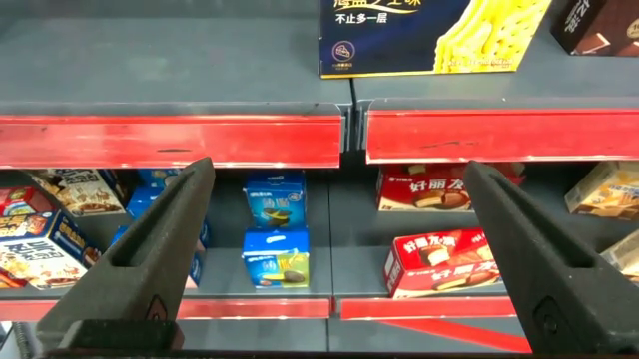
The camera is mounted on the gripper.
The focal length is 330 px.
Query: Estimate, in the real 3D scene, the distance from the spot at 583,288 to the small boxes located at 275,254. I need it in cm. Reply in plain English.
Result: Around 44.4 cm.
Query: For this image, determine the depth of the small boxes located at 275,254. I need it in cm. Reply in plain English.
Result: Looks like 48.8 cm.
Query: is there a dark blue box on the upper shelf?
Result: yes, there is
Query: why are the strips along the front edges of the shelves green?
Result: they're not green, they're red
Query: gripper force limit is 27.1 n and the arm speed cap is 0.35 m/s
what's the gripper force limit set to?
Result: 27.1 n
Query: Please report the distance between the lens and the spot at 375,82. I need it in cm. Reply in plain English.
Result: Roughly 25.0 cm.
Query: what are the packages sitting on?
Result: dark gray store shelves
